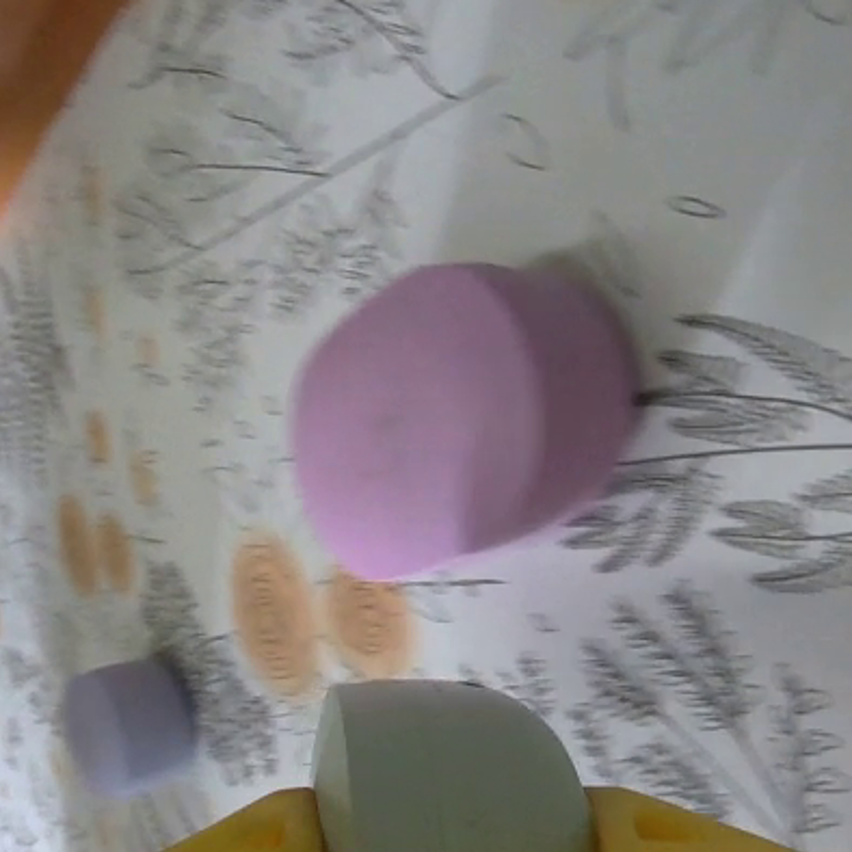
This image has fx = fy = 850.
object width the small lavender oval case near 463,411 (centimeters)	3.8
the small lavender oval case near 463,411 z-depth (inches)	4.3
